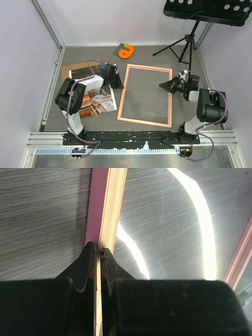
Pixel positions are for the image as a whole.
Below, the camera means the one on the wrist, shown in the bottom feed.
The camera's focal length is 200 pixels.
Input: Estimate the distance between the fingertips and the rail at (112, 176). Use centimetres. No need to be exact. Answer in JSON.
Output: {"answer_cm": 6}
